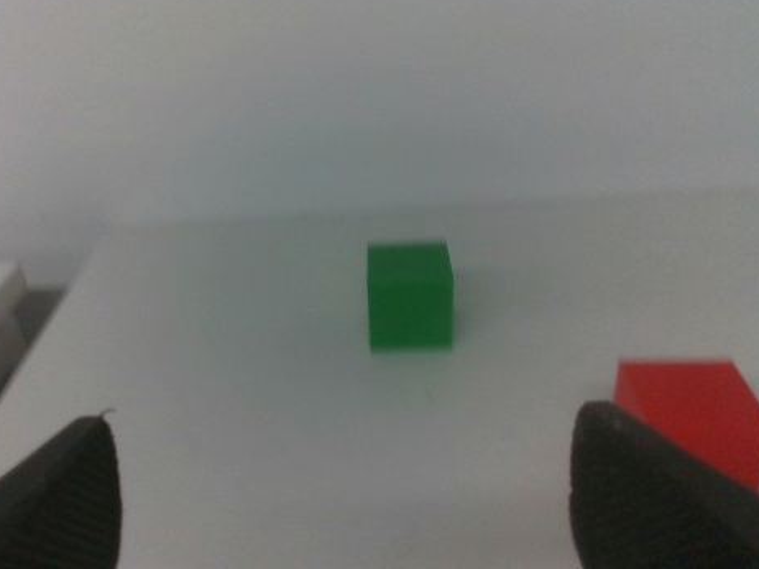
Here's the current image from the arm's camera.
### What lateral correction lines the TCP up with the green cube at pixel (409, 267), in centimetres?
right 5.1 centimetres

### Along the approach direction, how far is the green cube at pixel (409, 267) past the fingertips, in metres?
0.325 metres

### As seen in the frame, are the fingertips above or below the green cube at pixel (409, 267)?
below

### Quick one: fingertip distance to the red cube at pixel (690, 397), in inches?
10.6 inches

